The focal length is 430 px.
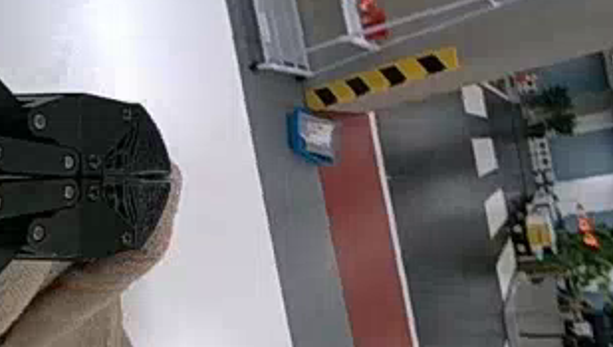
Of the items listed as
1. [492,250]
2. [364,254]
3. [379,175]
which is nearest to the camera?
[364,254]

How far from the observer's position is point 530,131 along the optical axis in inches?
483.08

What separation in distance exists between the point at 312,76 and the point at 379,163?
3.432 ft

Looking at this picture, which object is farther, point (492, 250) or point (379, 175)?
point (492, 250)

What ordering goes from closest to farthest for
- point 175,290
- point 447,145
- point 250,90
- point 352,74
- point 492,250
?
point 175,290 → point 250,90 → point 352,74 → point 447,145 → point 492,250

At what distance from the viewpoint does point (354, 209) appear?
2.58m

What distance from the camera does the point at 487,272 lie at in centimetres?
545.4

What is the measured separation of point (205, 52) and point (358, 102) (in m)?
1.95

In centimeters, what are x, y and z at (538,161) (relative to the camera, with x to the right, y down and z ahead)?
(640.7, -32.7, 1170.0)

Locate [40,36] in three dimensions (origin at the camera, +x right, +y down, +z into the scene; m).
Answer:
(-0.213, -0.110, 0.345)

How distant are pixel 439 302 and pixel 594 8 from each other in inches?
105.49

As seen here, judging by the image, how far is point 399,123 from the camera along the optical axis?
359.7 centimetres

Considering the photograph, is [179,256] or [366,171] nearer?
[179,256]

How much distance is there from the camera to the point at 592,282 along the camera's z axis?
7602mm

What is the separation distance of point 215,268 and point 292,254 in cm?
153.4

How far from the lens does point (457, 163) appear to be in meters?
5.13

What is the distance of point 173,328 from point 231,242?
4.47 inches

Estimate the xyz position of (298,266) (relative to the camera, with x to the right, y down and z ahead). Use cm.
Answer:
(-3.6, 43.0, 197.9)

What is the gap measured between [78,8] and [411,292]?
3097 millimetres

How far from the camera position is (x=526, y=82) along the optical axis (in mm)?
12192

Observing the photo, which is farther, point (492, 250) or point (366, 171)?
point (492, 250)

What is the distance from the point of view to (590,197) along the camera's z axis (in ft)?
35.65

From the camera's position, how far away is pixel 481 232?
18.309 ft
